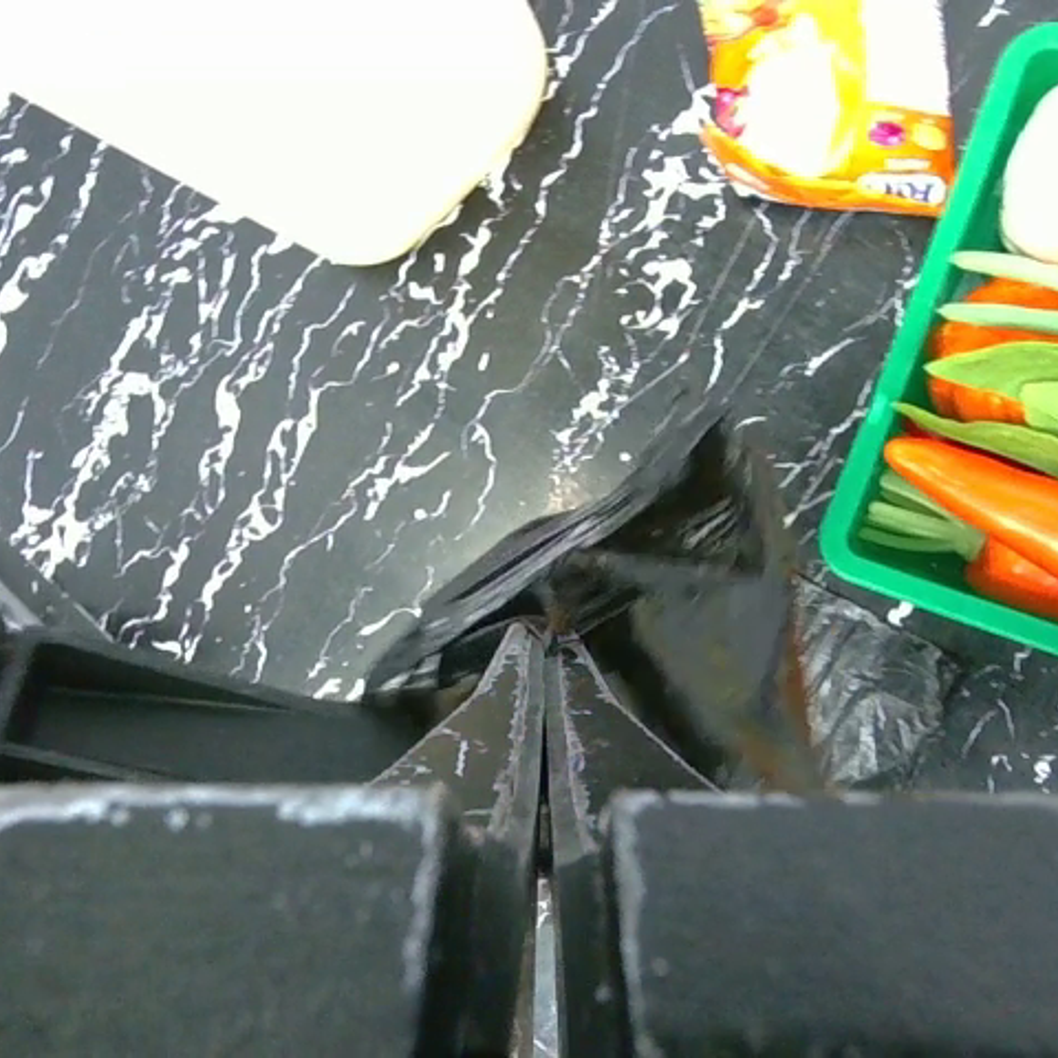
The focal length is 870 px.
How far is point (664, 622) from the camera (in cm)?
17.0
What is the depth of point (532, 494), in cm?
48.5
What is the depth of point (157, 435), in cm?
57.4
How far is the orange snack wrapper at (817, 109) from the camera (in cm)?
43.1
